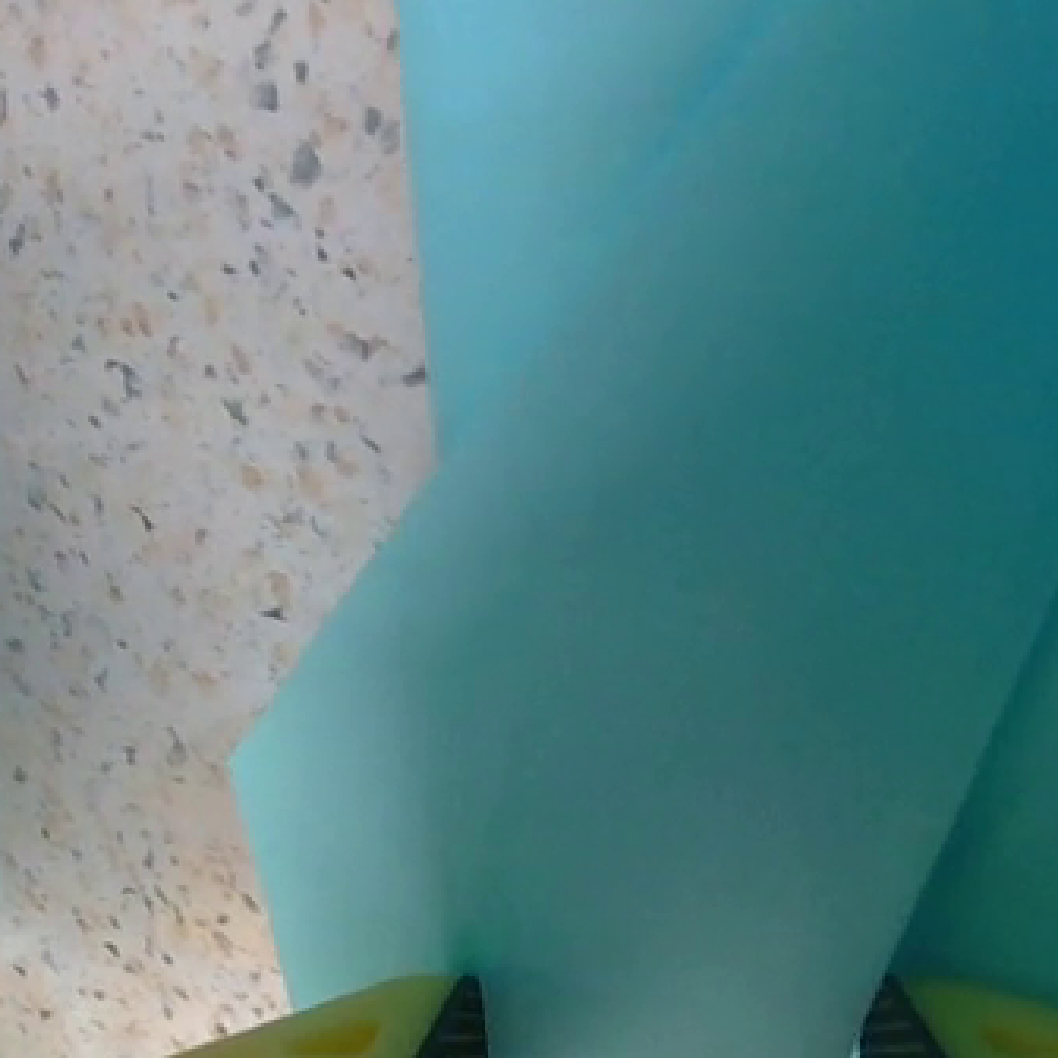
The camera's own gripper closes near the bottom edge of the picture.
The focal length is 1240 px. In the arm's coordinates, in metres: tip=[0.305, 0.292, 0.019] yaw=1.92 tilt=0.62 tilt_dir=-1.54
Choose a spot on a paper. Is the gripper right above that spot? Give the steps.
Paper: at (628, 741)
Where the gripper would land: (710, 1004)
Offset right in the picture ≈ -0.006 m
Offset up in the picture ≈ 0.021 m
Picture right, in the arm's axes = (cos(yaw), sin(yaw)) = (cos(1.92), sin(1.92)) = (-0.342, 0.940)
Picture up, in the arm's axes = (-sin(yaw), cos(yaw)) = (-0.940, -0.342)
Move = offset right · picture right + offset up · picture up = -0.006 · (-0.342, 0.940) + 0.021 · (-0.940, -0.342) = (-0.018, -0.013) m
Goal = tip + move = (0.305, 0.292) + (-0.018, -0.013) = (0.287, 0.279) m
Distance to move = √((-0.018)² + (-0.013)²) = 0.022 m
Lined up (within 0.02 m)? 0.022 ≥ 0.02, so no
